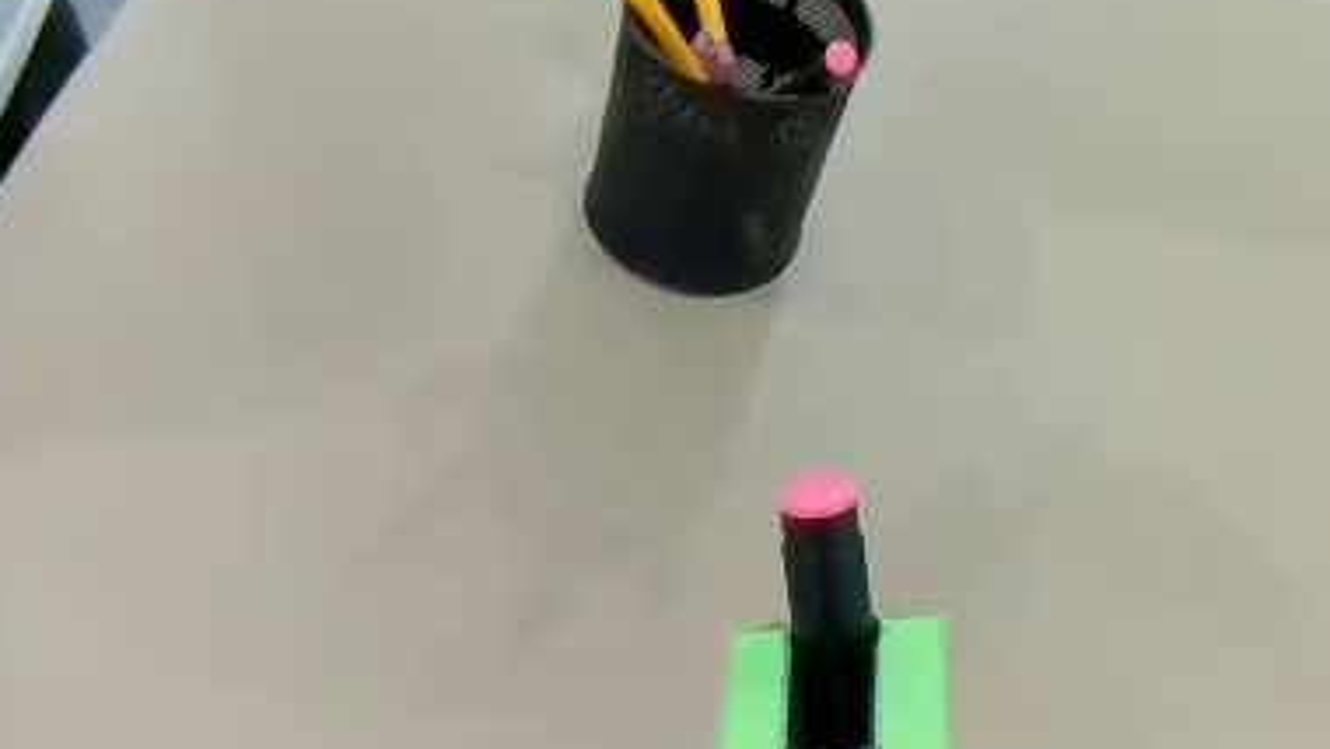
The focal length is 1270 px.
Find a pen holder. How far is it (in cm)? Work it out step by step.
Location: (705, 166)
Edge pixels: (613, 70), (824, 153)
Apparent size = √((824 − 613)² + (153 − 70)²) = 227 px
Actual size ≈ 7.4 cm
Depth = focal length × actual size ÷ apparent size = 1270 × 7.4 ÷ 227 = 41.4 cm
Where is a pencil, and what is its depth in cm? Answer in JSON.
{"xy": [652, 8], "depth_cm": 38.4}
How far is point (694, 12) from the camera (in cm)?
43.4
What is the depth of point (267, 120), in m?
0.44
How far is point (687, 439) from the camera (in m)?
0.42
